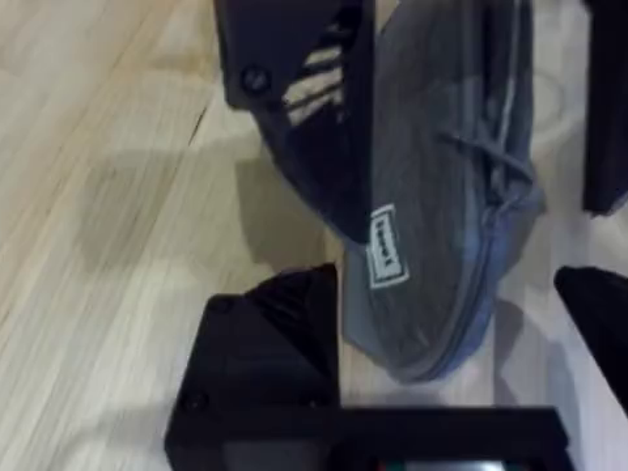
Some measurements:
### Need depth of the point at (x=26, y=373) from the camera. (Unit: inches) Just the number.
9.3

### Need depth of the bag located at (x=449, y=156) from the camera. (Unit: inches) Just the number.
7.5

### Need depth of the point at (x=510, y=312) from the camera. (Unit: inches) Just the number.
10.3

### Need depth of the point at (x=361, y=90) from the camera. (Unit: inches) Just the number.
5.6

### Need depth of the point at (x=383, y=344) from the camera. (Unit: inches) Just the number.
8.7

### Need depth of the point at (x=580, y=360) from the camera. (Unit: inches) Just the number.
9.9

